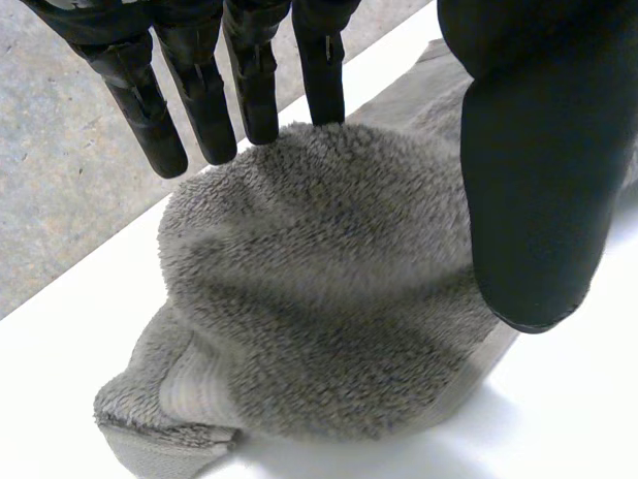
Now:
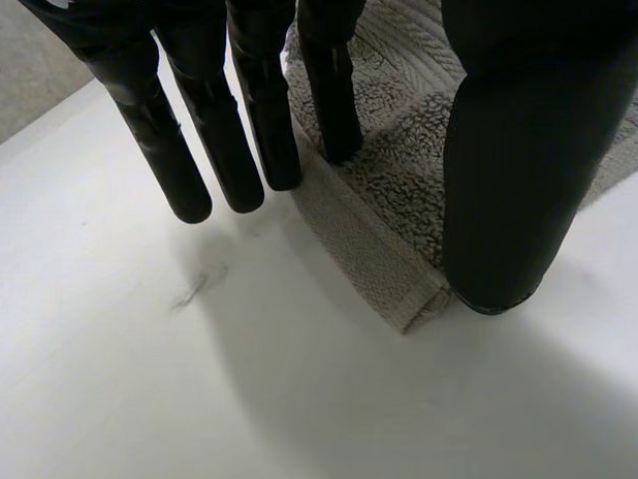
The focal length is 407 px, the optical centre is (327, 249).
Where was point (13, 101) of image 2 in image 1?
[9, 285]
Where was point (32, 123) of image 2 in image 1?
[25, 304]
